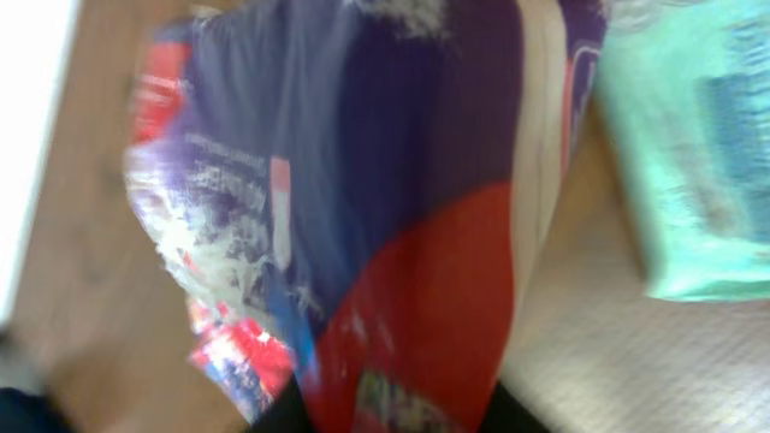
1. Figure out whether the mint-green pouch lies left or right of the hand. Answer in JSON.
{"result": "right"}
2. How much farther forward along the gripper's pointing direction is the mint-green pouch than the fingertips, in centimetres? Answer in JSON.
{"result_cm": 6.7}
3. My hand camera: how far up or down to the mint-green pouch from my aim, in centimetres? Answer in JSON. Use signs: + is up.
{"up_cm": 5.7}
